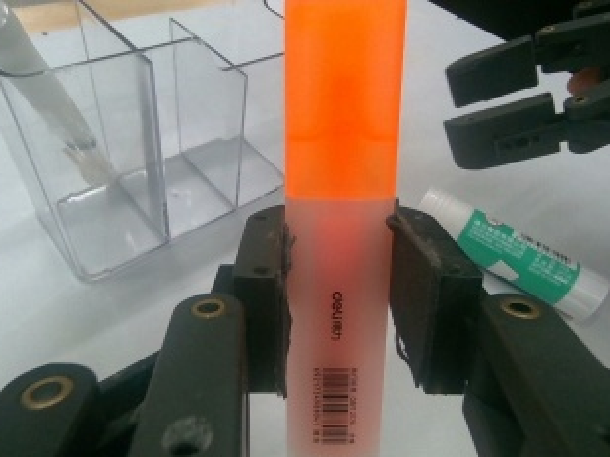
To pick up the green label, how wide is it across in mm? Tell me briefly.
Somewhere near 23 mm.
Which one is farther, camera-wise: the orange highlighter or the green label? Tell me briefly.
The green label sits farther back.
